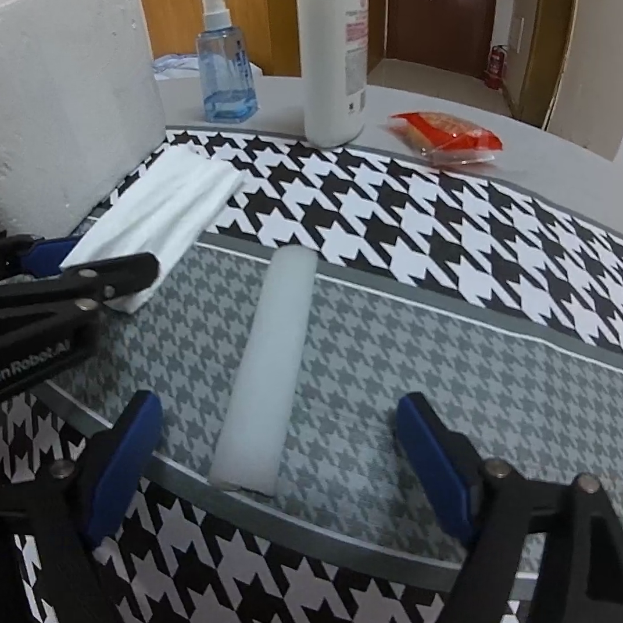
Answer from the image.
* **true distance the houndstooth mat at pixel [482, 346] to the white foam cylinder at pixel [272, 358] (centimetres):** 9.1
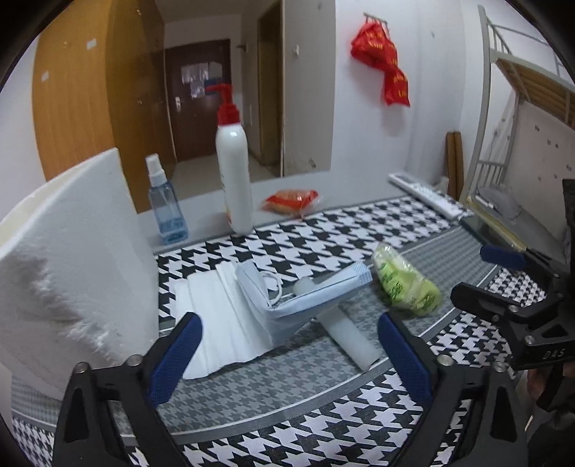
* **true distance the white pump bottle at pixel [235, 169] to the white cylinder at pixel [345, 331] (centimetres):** 20.9
